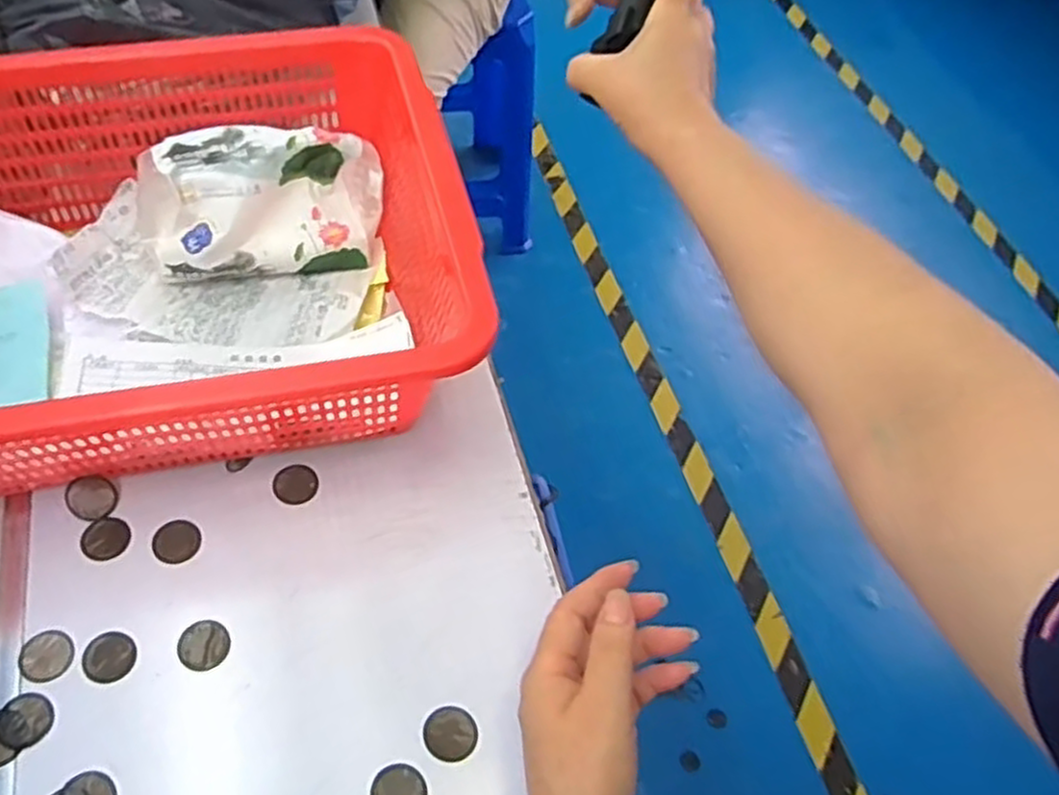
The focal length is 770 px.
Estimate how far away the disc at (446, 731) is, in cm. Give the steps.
Edges: (450, 706), (450, 763)
True size: about 3.0 cm
Apparent size = 763 - 706 = 57 px
Depth = focal length * true size / apparent size = 770 * 3.0 / 57 = 40.5 cm
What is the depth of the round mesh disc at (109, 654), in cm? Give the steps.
Edges: (82, 657), (136, 657)
True size: about 3.0 cm
Apparent size = 136 - 82 = 54 px
Depth = focal length * true size / apparent size = 770 * 3.0 / 54 = 42.8 cm
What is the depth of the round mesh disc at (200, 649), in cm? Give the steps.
Edges: (177, 645), (230, 645)
True size: about 2.9 cm
Apparent size = 230 - 177 = 53 px
Depth = focal length * true size / apparent size = 770 * 2.9 / 53 = 42.1 cm
